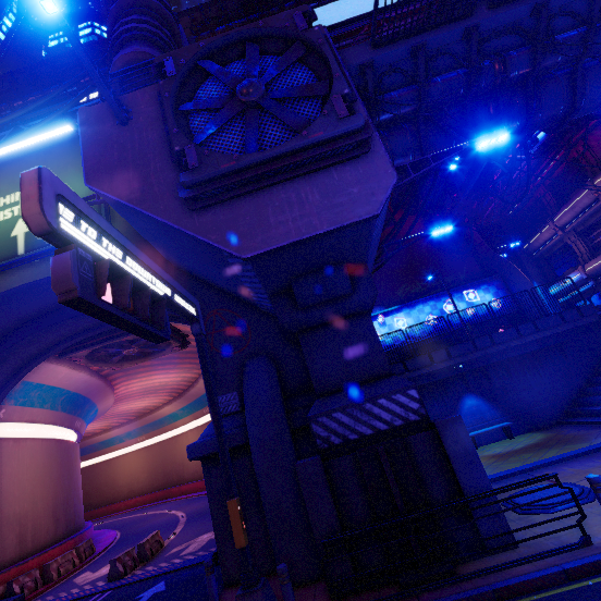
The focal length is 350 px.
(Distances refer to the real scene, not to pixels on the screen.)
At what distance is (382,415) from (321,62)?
8729mm

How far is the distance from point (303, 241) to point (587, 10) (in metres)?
11.4

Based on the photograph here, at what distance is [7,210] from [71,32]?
1052 centimetres

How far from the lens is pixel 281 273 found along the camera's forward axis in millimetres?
9113

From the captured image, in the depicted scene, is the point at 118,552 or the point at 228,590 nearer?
the point at 228,590

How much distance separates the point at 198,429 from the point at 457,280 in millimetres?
35131

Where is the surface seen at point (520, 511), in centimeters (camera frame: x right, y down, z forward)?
(550, 529, 892)

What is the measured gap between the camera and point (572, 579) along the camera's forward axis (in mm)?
6070

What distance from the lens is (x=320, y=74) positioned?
8.44 m

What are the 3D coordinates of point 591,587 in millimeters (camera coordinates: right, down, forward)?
(4689, 4638, 5782)

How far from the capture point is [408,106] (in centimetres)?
1072

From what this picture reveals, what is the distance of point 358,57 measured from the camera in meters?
9.86

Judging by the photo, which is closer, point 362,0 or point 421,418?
point 421,418

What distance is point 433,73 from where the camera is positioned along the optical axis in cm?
1105

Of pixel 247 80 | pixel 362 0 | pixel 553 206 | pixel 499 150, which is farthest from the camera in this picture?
pixel 362 0

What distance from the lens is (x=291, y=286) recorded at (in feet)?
33.2

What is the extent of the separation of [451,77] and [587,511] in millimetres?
11785

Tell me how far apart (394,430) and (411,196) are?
78.1 ft

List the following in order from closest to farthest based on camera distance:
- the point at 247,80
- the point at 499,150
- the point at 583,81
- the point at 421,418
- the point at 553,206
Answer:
the point at 247,80, the point at 421,418, the point at 583,81, the point at 499,150, the point at 553,206

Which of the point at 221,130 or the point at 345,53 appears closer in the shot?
the point at 221,130

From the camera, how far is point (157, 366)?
30.0 m

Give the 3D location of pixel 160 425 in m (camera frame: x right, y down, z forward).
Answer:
(-19.85, 17.67, 48.20)

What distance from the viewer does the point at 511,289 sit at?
2683 centimetres
